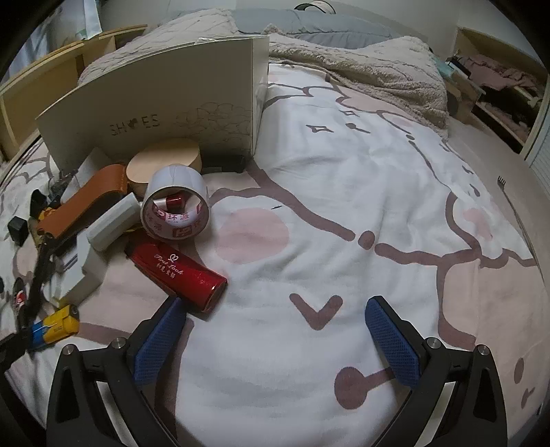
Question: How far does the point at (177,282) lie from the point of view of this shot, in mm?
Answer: It's about 103 millimeters away.

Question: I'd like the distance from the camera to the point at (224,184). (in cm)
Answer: Its depth is about 16.1 centimeters.

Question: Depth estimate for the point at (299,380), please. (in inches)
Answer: Around 3.2 inches.

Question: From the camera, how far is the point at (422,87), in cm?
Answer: Roughly 29.9 centimeters from the viewpoint.

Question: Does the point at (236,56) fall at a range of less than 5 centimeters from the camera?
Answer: No.

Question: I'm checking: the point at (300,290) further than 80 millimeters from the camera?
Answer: Yes.

